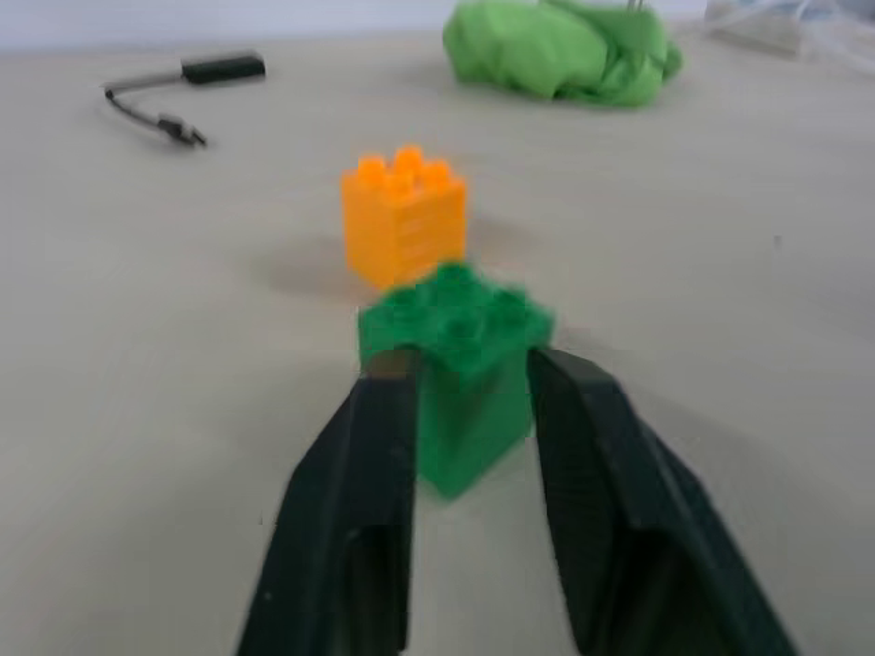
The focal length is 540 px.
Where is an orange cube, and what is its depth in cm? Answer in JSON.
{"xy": [404, 220], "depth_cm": 17.4}
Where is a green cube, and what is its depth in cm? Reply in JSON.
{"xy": [458, 369], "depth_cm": 10.5}
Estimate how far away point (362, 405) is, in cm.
7.3
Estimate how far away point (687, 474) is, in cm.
6.4
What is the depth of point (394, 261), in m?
0.181
